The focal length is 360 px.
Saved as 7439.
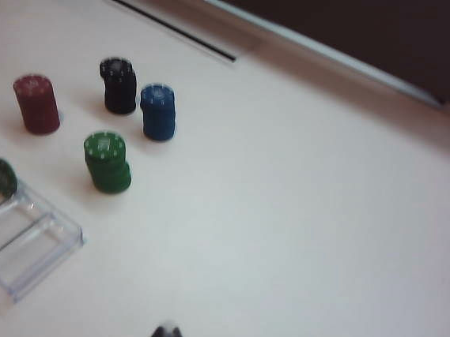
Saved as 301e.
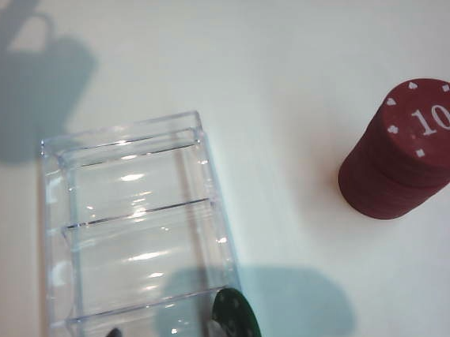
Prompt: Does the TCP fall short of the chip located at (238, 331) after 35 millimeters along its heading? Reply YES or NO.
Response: NO

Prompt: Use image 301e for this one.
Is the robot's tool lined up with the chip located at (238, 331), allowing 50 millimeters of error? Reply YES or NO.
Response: YES

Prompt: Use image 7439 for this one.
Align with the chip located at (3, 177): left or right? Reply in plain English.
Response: Easy: left.

